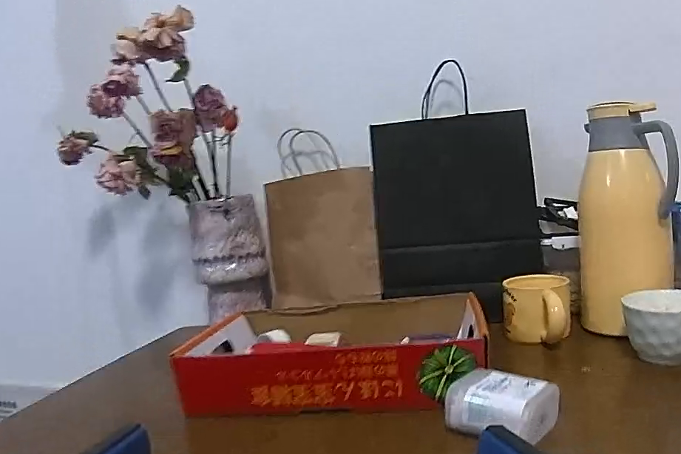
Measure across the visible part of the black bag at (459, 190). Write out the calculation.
Actual size ≈ 25.0 cm
Endpoints: (374, 196), (534, 186)
Apparent size = √((534 − 374)² + (196 − 186)²) = 160 px
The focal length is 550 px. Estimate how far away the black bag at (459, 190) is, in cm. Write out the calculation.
Depth = focal length × actual size ÷ apparent size = 550 × 25.0 ÷ 160 = 85.9 cm
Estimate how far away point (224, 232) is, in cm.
93.0
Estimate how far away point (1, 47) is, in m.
1.14
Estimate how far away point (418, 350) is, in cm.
51.8
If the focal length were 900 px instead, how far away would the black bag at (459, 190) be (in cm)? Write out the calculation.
Depth = focal length × actual size ÷ apparent size = 900 × 25.0 ÷ 160 = 140.6 cm
